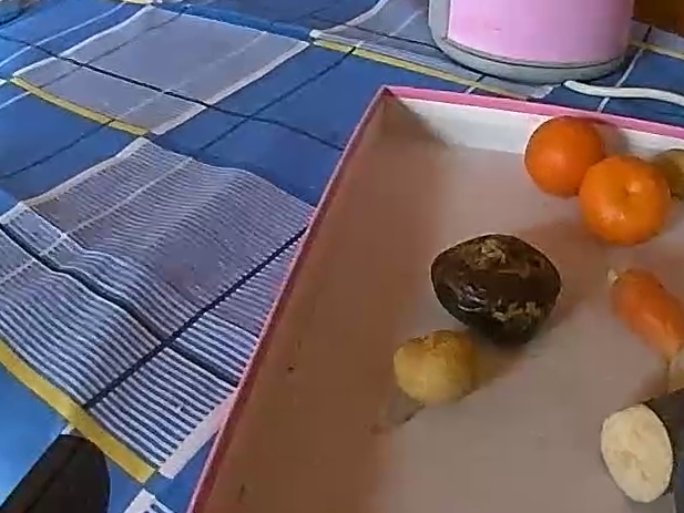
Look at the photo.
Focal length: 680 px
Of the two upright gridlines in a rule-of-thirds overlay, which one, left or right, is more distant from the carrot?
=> left
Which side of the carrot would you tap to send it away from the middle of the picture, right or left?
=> left
